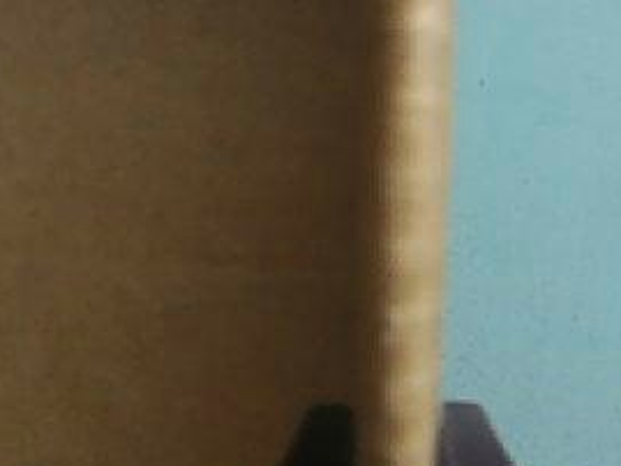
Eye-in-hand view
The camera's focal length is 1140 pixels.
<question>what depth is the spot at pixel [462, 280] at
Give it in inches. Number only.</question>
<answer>19.9</answer>
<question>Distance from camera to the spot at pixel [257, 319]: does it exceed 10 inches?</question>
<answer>no</answer>
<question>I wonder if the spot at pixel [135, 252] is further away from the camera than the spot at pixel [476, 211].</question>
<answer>no</answer>
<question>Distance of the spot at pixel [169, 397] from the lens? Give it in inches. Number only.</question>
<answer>6.6</answer>
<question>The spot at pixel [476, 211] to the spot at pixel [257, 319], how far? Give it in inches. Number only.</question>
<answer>14.4</answer>
